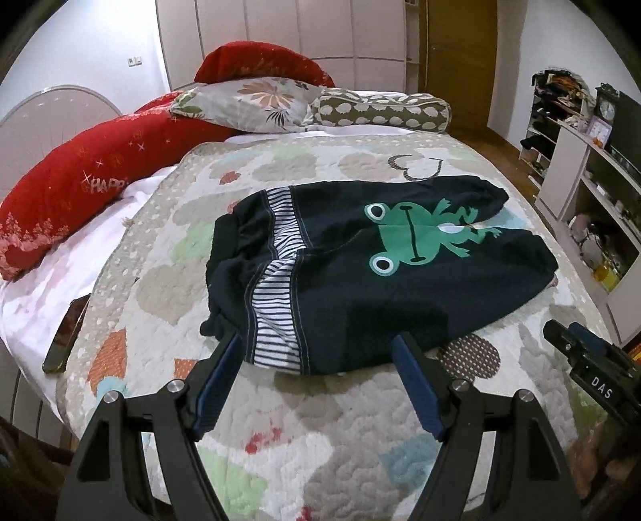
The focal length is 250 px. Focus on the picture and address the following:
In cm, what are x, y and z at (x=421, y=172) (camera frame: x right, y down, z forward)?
(19.8, -18.7, 41.9)

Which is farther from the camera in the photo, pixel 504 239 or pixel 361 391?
pixel 504 239

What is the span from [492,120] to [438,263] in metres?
3.163

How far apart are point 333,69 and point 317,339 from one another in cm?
215.5

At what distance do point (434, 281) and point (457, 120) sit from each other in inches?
116.15

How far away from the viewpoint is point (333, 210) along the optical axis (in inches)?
13.11

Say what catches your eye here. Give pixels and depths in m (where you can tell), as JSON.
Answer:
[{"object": "dotted bolster", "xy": [385, 112], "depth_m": 0.584}, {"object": "floral pillow", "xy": [260, 104], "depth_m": 0.569}, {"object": "dark phone", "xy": [65, 337]}]

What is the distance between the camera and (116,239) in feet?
1.221

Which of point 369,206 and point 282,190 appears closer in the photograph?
point 369,206

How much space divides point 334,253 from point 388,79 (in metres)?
2.096

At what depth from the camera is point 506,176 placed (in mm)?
1504

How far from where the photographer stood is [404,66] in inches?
56.26

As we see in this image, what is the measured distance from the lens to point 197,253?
1.054 feet

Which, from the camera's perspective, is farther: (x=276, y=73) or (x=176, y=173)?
(x=276, y=73)

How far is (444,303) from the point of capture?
228mm

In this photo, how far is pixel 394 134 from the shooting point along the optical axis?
57.2cm

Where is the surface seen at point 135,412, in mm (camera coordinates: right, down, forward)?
(-63, 50, 57)

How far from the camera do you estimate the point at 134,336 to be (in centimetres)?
23.5
